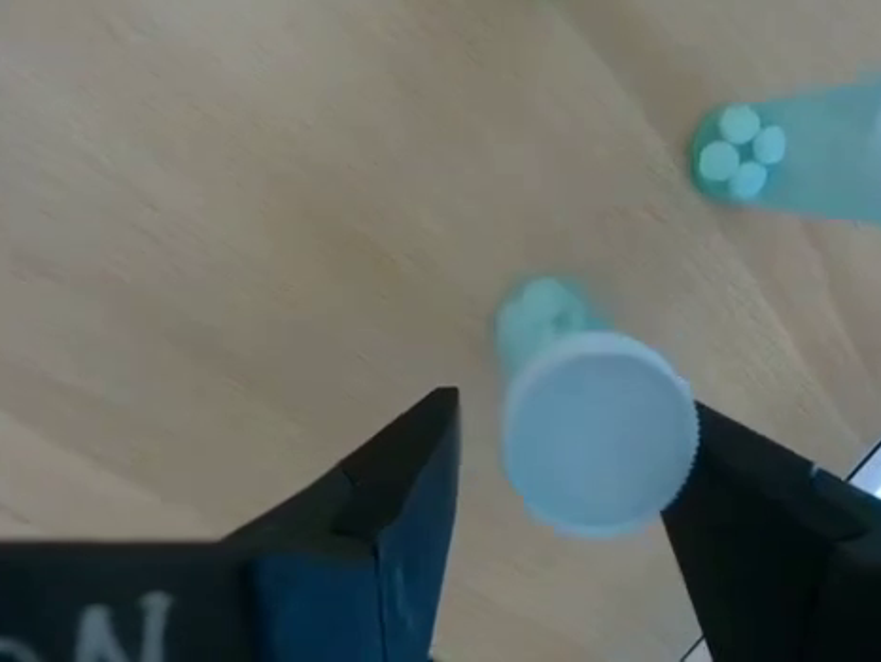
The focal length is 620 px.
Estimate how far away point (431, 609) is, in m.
0.088
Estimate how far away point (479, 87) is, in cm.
12.3
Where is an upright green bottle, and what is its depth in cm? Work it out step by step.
Position in the image: (592, 435)
Endpoints: (501, 411), (692, 400)
Apparent span = √((692 − 501)² + (411 − 400)²) = 191 px
Actual span ≈ 2.3 cm
Depth = focal length × actual span ÷ apparent span = 620 × 2.3 ÷ 191 = 7.5 cm
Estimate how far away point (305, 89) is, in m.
0.116
